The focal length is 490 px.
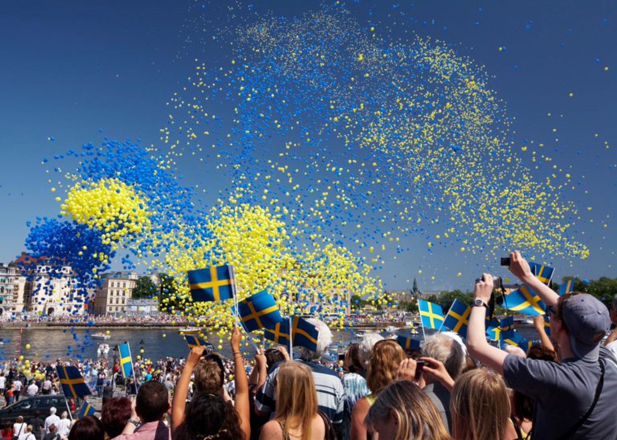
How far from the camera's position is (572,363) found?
246 centimetres

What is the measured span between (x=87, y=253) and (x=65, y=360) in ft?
97.6

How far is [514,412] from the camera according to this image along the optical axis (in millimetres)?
3318

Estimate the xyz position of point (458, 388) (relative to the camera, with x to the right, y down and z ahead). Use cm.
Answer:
(77, 86, 251)

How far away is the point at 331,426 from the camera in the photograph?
10.9ft

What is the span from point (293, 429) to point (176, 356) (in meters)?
51.0

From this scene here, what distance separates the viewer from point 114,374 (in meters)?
22.1

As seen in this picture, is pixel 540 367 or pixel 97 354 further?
pixel 97 354

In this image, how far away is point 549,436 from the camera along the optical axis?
2443 mm

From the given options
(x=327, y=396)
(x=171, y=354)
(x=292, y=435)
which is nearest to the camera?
(x=292, y=435)

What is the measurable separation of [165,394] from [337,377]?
1381 mm

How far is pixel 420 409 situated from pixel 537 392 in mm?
711

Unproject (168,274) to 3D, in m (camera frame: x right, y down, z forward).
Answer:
(-3.59, 1.40, 12.59)

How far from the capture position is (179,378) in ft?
12.0

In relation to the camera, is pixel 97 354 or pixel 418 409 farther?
pixel 97 354

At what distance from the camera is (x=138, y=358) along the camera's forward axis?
727 inches

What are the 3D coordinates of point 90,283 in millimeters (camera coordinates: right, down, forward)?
(-4761, 1393, 10711)

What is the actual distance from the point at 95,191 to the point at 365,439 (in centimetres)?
923

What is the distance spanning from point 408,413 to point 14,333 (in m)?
87.0

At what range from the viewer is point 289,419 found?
300 cm

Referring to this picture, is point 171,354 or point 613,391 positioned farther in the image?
point 171,354

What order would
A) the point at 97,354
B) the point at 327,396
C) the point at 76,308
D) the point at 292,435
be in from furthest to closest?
1. the point at 97,354
2. the point at 76,308
3. the point at 327,396
4. the point at 292,435

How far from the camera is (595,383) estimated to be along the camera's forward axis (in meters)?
2.42
